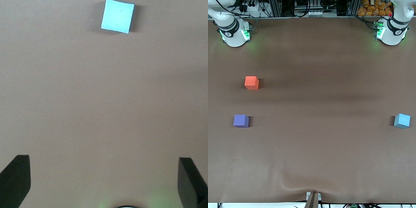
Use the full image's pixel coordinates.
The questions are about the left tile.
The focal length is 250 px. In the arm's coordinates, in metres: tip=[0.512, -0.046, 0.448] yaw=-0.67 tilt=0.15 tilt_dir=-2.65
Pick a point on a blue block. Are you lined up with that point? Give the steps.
Blue block: at (118, 17)
Where the gripper would land: (127, 60)
Offset right in the picture ≈ -0.015 m
Offset up in the picture ≈ 0.101 m
Picture right, in the arm's axes = (cos(yaw), sin(yaw)) = (cos(-0.67), sin(-0.67)) = (0.784, -0.621)
Picture up, in the arm's axes = (-sin(yaw), cos(yaw)) = (0.621, 0.784)
Move = offset right × picture right + offset up × picture up = -0.015 × (0.784, -0.621) + 0.101 × (0.621, 0.784) = (0.051, 0.088) m
New position = tip + move = (0.512, -0.046) + (0.051, 0.088) = (0.563, 0.042) m
Distance to move = √(0.051² + 0.088²) = 0.102 m
Lined up (within 0.02 m)? 0.102 ≥ 0.02, so no
